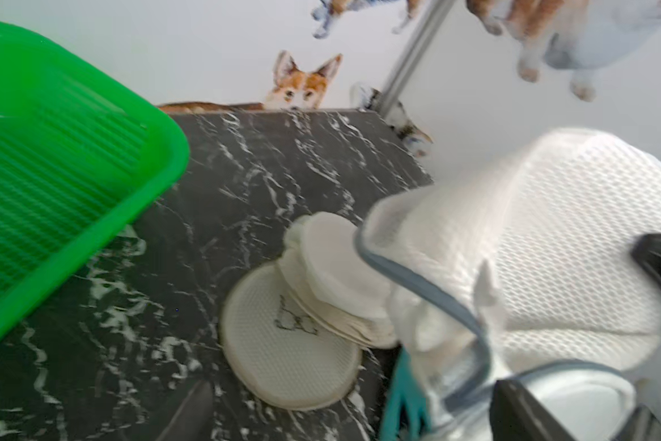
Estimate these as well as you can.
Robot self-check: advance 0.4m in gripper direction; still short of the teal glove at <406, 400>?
no
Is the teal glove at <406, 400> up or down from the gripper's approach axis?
down
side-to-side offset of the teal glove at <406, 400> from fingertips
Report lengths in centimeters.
6 to the right
